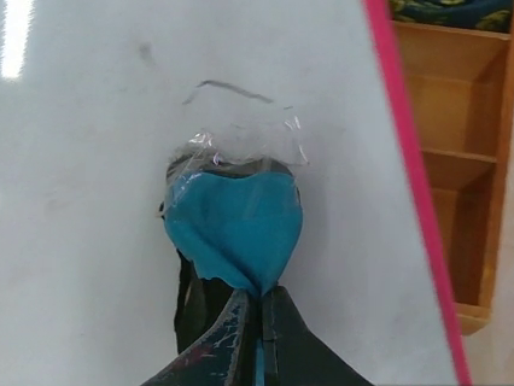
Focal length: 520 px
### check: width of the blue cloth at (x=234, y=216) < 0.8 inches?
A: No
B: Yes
A

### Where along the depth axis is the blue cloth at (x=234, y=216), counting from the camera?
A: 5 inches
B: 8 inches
A

